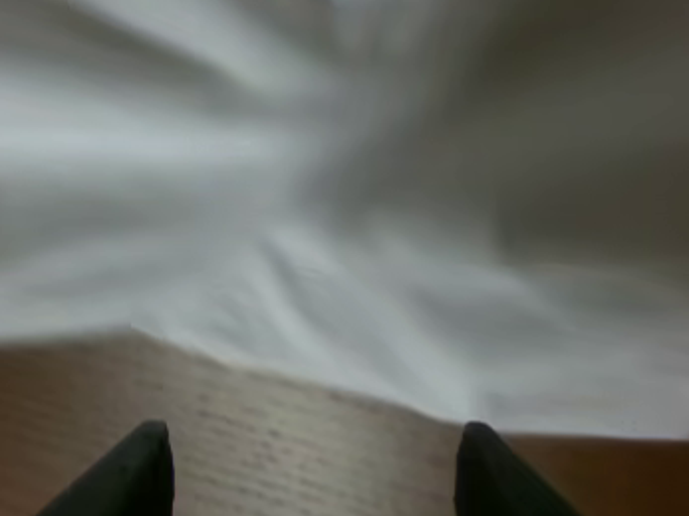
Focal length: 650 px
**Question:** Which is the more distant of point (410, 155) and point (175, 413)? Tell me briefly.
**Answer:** Point (175, 413) is more distant.

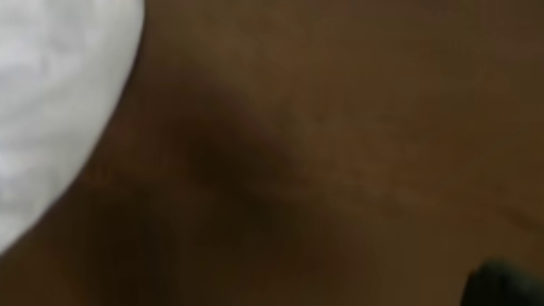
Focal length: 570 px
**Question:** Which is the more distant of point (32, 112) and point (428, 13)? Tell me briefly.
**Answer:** Point (428, 13) is more distant.

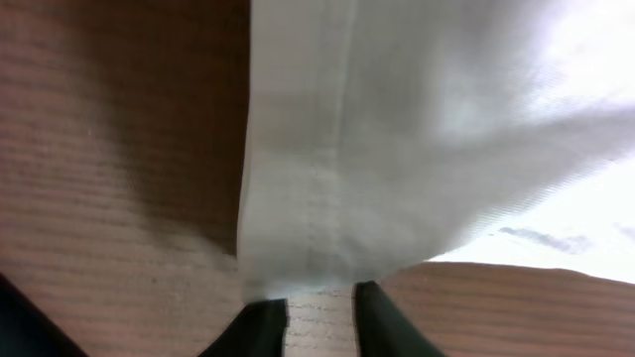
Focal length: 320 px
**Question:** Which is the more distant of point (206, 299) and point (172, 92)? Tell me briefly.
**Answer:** Point (206, 299) is more distant.

